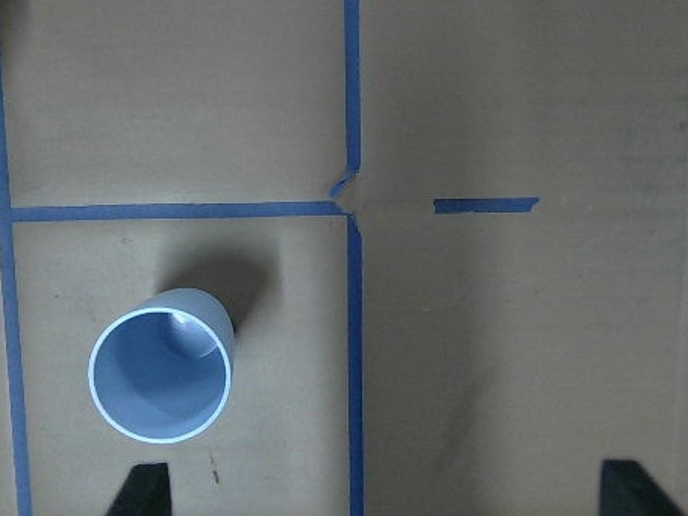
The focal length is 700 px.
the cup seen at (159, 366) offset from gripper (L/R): 13 centimeters left
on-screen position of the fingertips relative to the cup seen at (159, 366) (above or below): below
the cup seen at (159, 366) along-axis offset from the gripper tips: 31 centimeters
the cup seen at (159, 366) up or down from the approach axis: down
